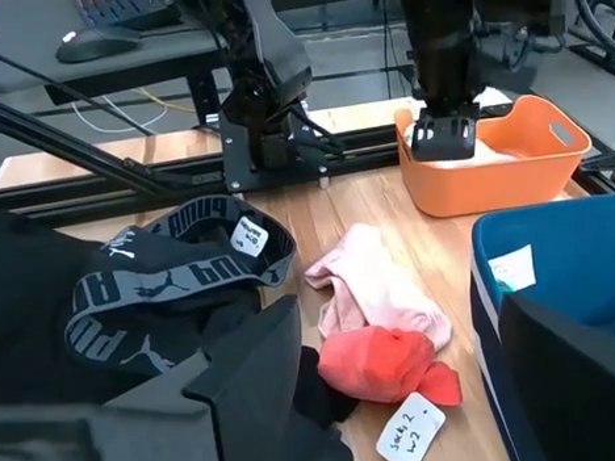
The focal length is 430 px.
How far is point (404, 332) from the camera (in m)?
0.311
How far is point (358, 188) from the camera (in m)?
0.552
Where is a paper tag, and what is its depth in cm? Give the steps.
Location: (410, 431)
Edges: (389, 420), (429, 443)
Span in pixels = sqrt((429 - 389)^2 + (443 - 420)^2) = 46 px
True span ≈ 3.5 cm
Distance from the camera = focal length * true span / span in pixels = 430 * 3.5 / 46 = 32.7 cm
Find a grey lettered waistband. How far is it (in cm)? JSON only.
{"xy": [163, 309], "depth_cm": 29.1}
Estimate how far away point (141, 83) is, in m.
0.777
